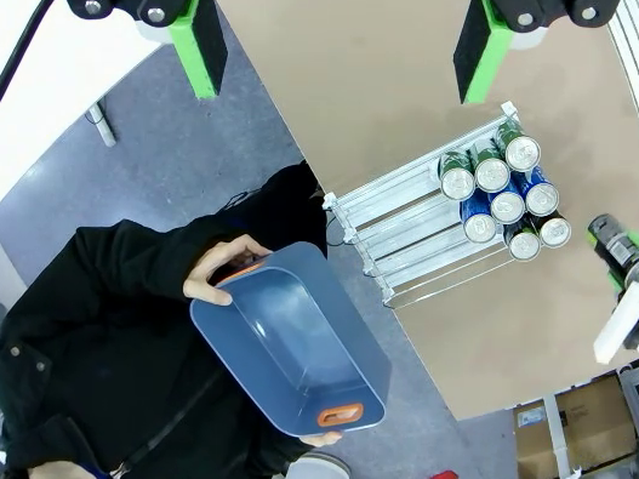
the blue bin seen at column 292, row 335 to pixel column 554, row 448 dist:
156.3 centimetres.
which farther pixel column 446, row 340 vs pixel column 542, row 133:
Pixel column 446, row 340.
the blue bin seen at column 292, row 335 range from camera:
70.2 centimetres.
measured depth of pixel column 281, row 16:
68.9 centimetres.
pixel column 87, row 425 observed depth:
52.1 centimetres.
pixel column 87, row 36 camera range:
79.6 centimetres.
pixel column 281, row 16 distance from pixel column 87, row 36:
46.8 centimetres.
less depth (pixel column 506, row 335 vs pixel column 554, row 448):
Pixel column 506, row 335.
